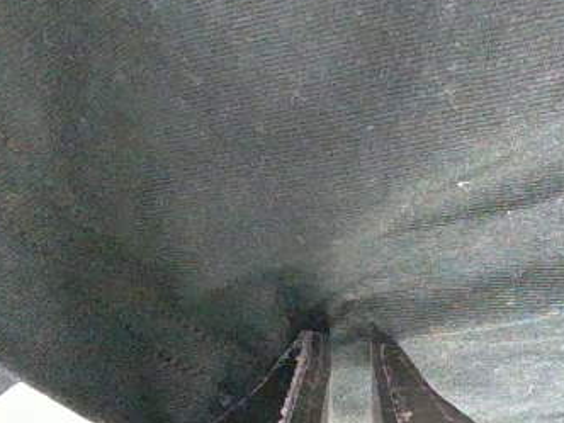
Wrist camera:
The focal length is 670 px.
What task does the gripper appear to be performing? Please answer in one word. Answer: Grasping
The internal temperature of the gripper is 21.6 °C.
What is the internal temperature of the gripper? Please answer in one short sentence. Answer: The internal temperature of the gripper is 21.6 °C.
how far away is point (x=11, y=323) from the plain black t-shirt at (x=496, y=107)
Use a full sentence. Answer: The plain black t-shirt at (x=496, y=107) and point (x=11, y=323) are 9.7 centimetres apart.
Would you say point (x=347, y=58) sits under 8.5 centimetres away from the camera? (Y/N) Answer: N
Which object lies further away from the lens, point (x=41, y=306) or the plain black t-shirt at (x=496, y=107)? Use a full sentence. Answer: Checking point (x=41, y=306) against the plain black t-shirt at (x=496, y=107), the farther from the camera turns out to be point (x=41, y=306).
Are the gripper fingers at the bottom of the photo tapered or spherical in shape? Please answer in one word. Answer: Tapered
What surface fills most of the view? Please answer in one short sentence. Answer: Most of the view is filled by a dark, wrinkled fabric.
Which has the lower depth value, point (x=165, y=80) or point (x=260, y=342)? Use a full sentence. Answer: Between point (x=165, y=80) and point (x=260, y=342), the one more in the foreground is point (x=165, y=80).
